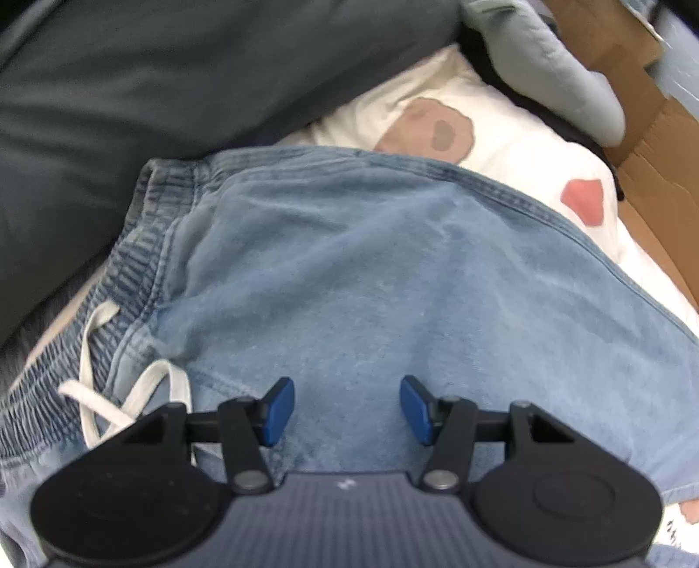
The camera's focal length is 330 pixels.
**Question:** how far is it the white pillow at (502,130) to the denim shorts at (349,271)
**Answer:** Around 204 millimeters.

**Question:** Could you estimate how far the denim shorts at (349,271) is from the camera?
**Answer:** Around 193 millimeters.

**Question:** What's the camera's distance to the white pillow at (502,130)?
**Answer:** Around 239 millimeters.

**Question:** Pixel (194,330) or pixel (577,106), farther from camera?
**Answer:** Pixel (577,106).

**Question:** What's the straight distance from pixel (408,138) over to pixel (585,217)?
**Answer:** Around 181 millimeters.

